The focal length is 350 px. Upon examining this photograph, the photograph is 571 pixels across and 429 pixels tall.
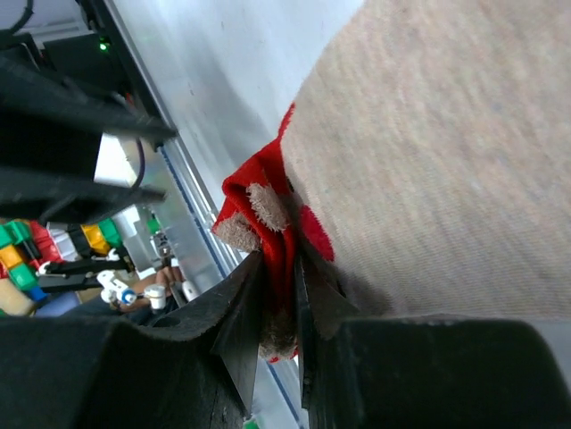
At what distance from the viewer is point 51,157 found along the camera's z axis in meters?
0.178

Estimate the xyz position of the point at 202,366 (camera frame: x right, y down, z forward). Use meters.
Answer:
(-0.016, 0.027, 0.062)

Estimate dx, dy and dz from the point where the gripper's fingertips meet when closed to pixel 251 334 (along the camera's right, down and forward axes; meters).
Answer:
(-0.009, 0.023, -0.031)

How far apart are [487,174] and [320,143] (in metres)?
0.053

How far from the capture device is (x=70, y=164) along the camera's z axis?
0.184 m

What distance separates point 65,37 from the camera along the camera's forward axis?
341mm

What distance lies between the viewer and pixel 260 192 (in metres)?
0.124

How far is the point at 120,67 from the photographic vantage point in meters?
0.352

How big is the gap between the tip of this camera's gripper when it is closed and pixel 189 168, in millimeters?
200

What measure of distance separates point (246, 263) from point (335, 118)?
0.058 meters

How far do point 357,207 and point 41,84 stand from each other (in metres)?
0.133

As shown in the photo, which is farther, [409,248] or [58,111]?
[58,111]

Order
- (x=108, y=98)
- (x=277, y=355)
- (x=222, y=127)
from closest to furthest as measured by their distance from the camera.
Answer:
(x=277, y=355)
(x=108, y=98)
(x=222, y=127)

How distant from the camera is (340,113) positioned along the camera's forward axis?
0.097 m

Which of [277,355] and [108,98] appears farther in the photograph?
[108,98]

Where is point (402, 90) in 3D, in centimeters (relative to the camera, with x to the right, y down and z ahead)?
(2.4, -2.7, 7.7)

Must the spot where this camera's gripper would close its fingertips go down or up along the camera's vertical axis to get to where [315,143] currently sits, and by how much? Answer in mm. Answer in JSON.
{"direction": "up", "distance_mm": 40}

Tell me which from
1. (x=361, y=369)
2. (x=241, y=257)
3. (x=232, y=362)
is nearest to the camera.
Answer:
(x=361, y=369)

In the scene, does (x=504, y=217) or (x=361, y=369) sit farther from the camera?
(x=504, y=217)

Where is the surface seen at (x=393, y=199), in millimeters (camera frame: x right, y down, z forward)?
(26, -3, 91)

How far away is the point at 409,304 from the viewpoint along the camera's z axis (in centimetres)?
9.9

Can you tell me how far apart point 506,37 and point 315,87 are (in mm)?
56

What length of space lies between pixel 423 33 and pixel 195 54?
16.3 cm

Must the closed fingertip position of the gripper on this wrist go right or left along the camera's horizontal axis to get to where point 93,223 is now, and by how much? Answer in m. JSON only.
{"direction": "left", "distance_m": 0.101}

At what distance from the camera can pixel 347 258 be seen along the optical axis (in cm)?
11.5

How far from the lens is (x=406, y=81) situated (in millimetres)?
76

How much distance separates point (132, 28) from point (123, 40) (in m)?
0.051
